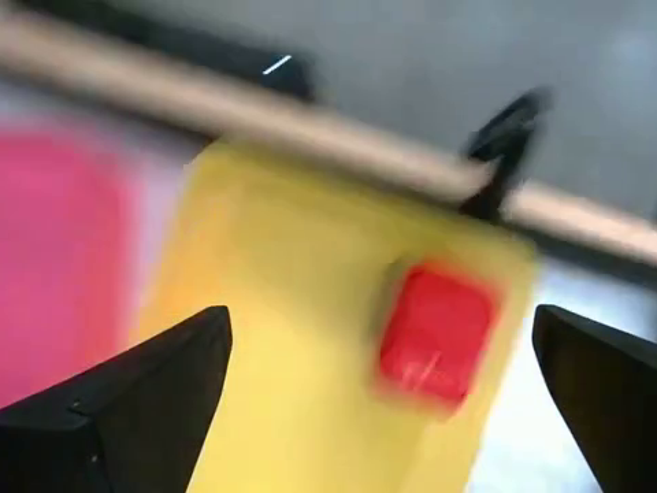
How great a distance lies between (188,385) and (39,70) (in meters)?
0.292

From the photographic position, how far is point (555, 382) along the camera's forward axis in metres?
0.095

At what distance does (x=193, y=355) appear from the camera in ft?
0.280

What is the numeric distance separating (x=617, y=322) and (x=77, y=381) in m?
0.324

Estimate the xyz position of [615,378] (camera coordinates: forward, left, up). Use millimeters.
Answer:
(77, -51, -24)

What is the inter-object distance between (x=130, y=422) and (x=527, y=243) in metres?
0.277

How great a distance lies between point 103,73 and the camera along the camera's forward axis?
0.292 m

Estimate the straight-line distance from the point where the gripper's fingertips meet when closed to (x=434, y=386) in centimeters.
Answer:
12.5

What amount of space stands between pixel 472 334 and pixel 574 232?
125mm

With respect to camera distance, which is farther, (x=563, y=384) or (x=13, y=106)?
(x=13, y=106)

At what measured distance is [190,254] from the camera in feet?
0.954

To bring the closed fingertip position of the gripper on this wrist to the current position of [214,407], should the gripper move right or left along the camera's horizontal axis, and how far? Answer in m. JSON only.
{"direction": "left", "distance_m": 0.039}

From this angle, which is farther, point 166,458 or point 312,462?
point 312,462

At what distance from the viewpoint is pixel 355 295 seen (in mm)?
291

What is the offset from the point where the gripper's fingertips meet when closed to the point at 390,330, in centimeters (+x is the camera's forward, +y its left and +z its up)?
(10.9, -1.6, -2.2)

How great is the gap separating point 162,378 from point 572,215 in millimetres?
287

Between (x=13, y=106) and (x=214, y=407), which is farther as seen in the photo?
(x=13, y=106)

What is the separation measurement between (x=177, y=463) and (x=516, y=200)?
264 millimetres

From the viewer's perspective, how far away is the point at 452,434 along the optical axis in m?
0.289

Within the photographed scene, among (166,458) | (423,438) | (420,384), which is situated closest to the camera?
(166,458)

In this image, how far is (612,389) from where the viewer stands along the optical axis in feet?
0.254

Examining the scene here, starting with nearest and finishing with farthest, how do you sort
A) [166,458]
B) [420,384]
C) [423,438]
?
1. [166,458]
2. [420,384]
3. [423,438]

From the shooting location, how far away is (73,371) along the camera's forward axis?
0.959 feet

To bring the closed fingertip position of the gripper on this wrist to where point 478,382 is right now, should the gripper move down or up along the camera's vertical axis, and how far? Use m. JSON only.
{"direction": "down", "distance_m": 0.071}

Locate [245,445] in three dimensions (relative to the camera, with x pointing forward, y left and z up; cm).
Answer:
(29.1, 5.4, -13.0)

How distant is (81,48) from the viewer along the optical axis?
0.296 meters

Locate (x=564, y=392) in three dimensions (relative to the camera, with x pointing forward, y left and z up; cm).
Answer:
(9.2, -5.0, -3.1)
